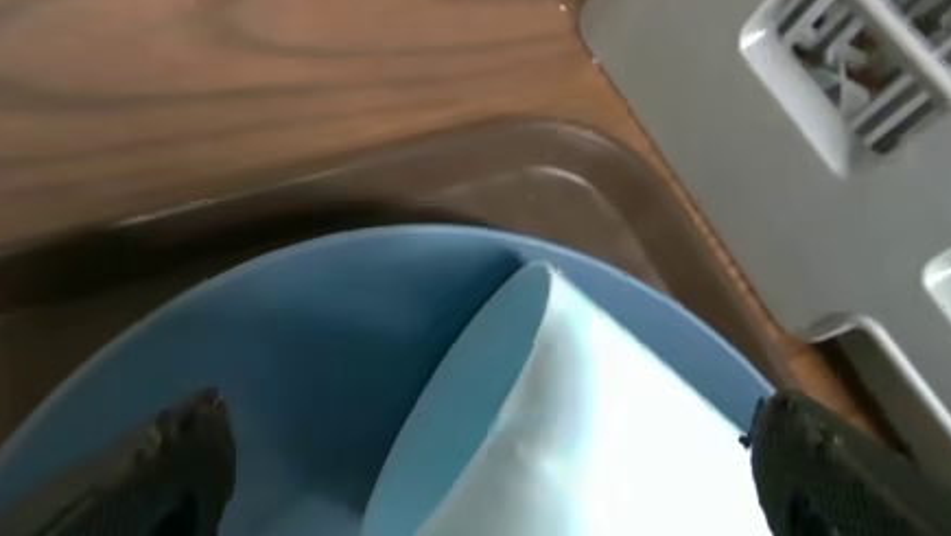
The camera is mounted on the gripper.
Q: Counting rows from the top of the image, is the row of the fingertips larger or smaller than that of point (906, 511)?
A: The row number is smaller for the fingertips.
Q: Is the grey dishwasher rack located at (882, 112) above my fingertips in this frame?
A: Yep.
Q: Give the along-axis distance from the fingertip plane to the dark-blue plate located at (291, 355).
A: About 6.8 centimeters, forward only.
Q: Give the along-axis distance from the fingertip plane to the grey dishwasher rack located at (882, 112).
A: About 13.3 centimeters, forward only.
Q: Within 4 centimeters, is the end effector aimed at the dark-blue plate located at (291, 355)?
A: nope
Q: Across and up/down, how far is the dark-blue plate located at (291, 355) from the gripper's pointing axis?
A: Move the gripper 4.9 centimeters to the left and 4.5 centimeters down.
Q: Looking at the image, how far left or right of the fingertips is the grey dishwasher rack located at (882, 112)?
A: Probably 12.0 centimeters to the right.
